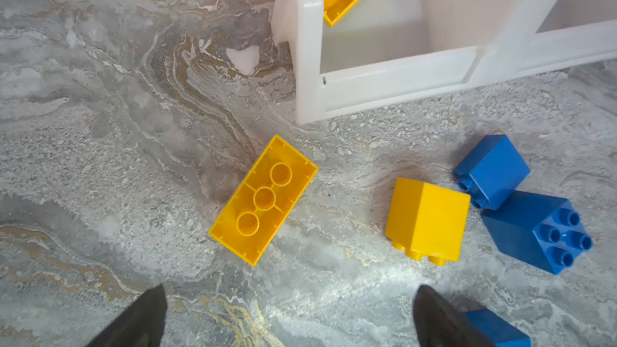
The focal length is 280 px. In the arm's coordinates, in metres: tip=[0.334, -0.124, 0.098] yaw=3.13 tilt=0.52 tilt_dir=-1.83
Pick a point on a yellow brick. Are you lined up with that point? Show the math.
Yellow brick: at (427, 221)
Where the gripper would land: (270, 241)
Offset right in the image ≈ 0.091 m
Offset up in the image ≈ 0.009 m
Image right, in the arm's axes = (cos(yaw), sin(yaw)) = (cos(3.13), sin(3.13)) = (-1.000, 0.012)
Image up, in the arm's axes = (-sin(yaw), cos(yaw)) = (-0.012, -1.000)
Move = offset right · image right + offset up · image up = 0.091 · (-1.000, 0.012) + 0.009 · (-0.012, -1.000) = (-0.091, -0.008) m
Target = tip + move = (0.334, -0.124) + (-0.091, -0.008) = (0.243, -0.132) m
Distance to move = √((-0.091)² + (-0.008)²) = 0.091 m
Lined up (within 0.02 m)? 0.091 ≥ 0.02, so no
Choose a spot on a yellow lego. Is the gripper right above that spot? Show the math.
Yellow lego: at (255, 212)
Where the gripper would land: (270, 241)
Offset right in the image ≈ -0.009 m
Offset up in the image ≈ 0.015 m
Image right, in the arm's axes = (cos(yaw), sin(yaw)) = (cos(3.13), sin(3.13)) = (-1.000, 0.012)
Image up, in the arm's axes = (-sin(yaw), cos(yaw)) = (-0.012, -1.000)
Move = offset right · image right + offset up · image up = -0.009 · (-1.000, 0.012) + 0.015 · (-0.012, -1.000) = (0.009, -0.015) m
Target = tip + move = (0.334, -0.124) + (0.009, -0.015) = (0.343, -0.139) m
Distance to move = √(0.009² + (-0.015)²) = 0.017 m
Lined up (within 0.02 m)? 0.017 < 0.02, so yes
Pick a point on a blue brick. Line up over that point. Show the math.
Blue brick: at (490, 172)
Where the gripper would land: (270, 241)
Offset right in the image ≈ 0.150 m
Offset up in the image ≈ 0.034 m
Image right, in the arm's axes = (cos(yaw), sin(yaw)) = (cos(3.13), sin(3.13)) = (-1.000, 0.012)
Image up, in the arm's axes = (-sin(yaw), cos(yaw)) = (-0.012, -1.000)
Move = offset right · image right + offset up · image up = 0.150 · (-1.000, 0.012) + 0.034 · (-0.012, -1.000) = (-0.150, -0.032) m
Target = tip + move = (0.334, -0.124) + (-0.150, -0.032) = (0.184, -0.156) m
Distance to move = √((-0.150)² + (-0.032)²) = 0.153 m
Already lined up (within 0.02 m)? 0.153 ≥ 0.02, so no
